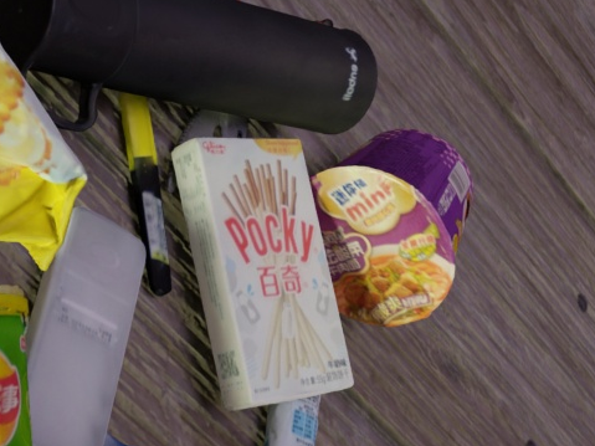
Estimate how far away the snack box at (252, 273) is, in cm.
67.3
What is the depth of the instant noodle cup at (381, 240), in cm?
74.0
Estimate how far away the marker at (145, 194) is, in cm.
65.9
